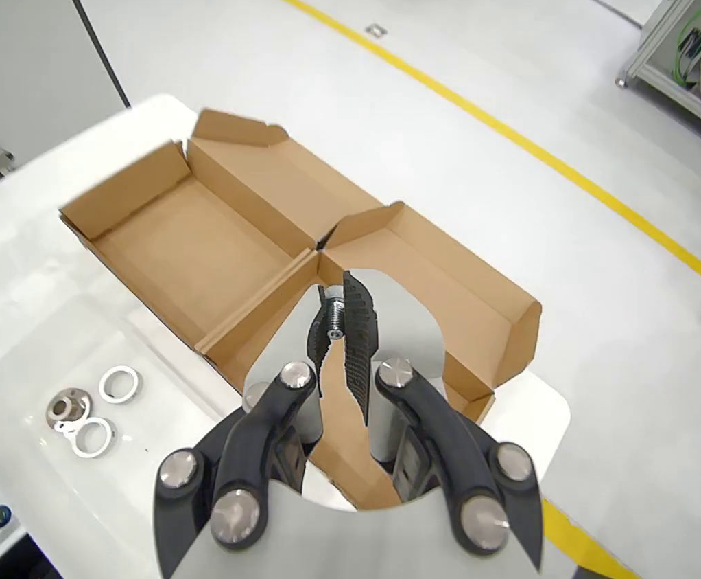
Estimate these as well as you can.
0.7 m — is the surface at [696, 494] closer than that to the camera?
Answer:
no
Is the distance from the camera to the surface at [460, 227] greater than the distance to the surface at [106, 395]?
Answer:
yes
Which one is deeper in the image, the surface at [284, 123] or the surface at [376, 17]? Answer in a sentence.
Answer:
The surface at [376, 17] is further.
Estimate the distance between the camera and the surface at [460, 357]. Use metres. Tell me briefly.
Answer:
Looks like 0.441 m.
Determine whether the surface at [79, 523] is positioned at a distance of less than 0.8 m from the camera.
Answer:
yes
